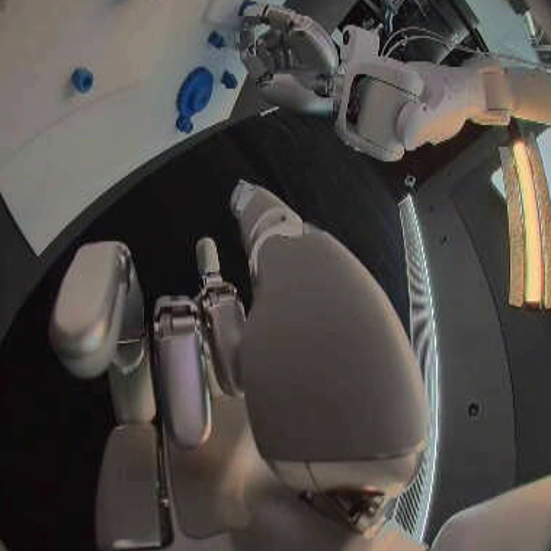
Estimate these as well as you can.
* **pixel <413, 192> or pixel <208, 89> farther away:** Pixel <413, 192>.
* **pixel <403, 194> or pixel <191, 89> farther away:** Pixel <403, 194>.
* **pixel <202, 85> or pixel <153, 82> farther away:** Pixel <202, 85>.
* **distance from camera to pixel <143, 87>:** 14 centimetres.
